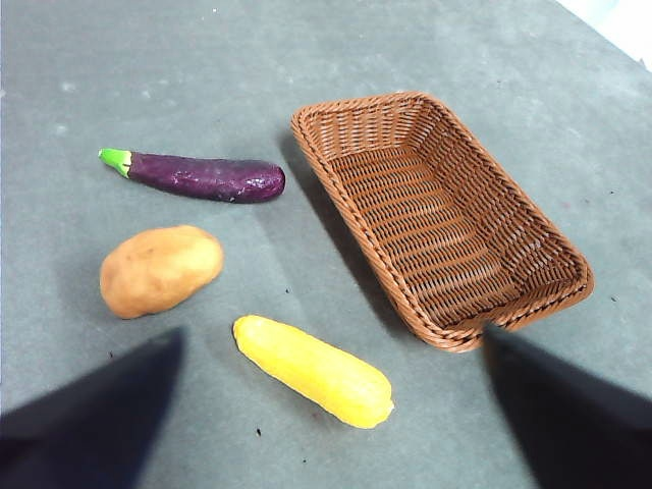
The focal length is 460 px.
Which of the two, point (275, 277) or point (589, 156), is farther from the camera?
point (589, 156)

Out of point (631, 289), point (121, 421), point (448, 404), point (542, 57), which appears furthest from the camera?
point (542, 57)

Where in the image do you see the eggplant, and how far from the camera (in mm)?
(202, 176), 441 mm

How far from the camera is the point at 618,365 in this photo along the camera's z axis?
44.6 cm

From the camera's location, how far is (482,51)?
2.607ft

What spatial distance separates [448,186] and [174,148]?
0.31 metres

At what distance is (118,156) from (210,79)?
204mm

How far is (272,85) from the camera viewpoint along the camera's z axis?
23.98 inches

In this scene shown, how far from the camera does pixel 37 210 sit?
414mm

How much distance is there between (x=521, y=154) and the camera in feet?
2.06

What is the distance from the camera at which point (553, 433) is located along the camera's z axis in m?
0.10

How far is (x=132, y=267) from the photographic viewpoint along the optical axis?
1.108 feet

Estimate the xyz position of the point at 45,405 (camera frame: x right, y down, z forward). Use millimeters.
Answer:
(-53, 30, 85)

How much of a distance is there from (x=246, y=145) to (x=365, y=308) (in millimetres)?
239

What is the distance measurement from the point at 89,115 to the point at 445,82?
49.3 cm

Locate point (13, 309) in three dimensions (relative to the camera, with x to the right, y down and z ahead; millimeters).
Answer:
(-245, 49, 355)

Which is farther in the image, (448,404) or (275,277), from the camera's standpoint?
(275,277)

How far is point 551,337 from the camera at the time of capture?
1.473ft
